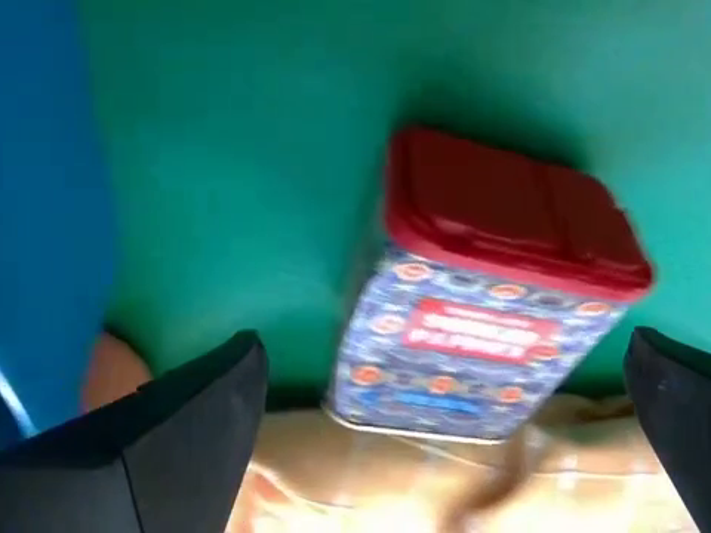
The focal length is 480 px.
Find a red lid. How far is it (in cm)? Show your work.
Pixel: (504, 215)
Endpoints: (388, 183), (643, 254)
Span in the image = √((643 − 388)² + (254 − 183)²) = 265 px
Actual span ≈ 6.3 cm
Depth = focal length × actual span ÷ span in the image = 480 × 6.3 ÷ 265 = 11.4 cm
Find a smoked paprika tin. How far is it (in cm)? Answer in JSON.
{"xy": [510, 273], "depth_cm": 10.5}
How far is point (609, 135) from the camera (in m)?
0.135
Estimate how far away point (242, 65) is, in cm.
12.1
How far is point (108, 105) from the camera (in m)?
0.126
